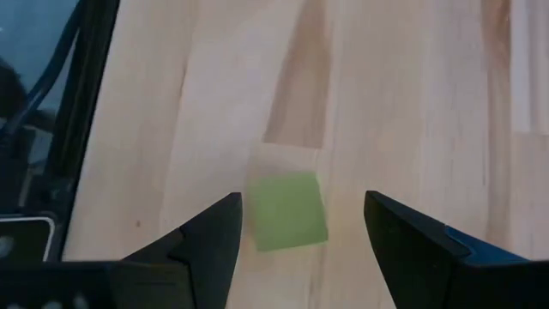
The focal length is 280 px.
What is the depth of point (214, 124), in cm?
15.1
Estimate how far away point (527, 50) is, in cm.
14.5
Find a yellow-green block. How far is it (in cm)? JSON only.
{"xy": [285, 196], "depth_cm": 13.8}
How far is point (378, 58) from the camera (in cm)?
15.0
